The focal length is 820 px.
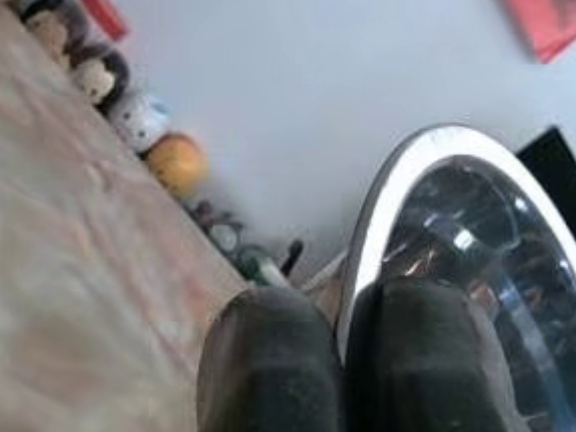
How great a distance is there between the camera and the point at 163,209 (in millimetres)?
838

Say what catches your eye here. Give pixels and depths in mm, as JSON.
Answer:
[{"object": "bowl", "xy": [518, 332], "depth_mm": 187}]

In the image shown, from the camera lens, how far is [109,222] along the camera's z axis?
66.1 cm

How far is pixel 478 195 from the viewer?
16.6 centimetres

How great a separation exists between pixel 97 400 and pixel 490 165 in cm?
33.2

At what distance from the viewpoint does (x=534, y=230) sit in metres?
0.18

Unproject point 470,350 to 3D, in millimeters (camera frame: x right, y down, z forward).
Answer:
(18, 14, 82)

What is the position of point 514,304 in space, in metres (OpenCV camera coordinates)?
(0.051, 0.020, 0.185)

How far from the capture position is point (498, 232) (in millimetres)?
176

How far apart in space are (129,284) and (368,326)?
529 millimetres

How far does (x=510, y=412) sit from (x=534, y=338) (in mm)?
123

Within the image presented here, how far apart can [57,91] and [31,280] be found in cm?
37.7

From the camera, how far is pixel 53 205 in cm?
57.4

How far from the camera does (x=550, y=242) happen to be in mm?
180

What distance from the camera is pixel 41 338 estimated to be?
0.43 meters
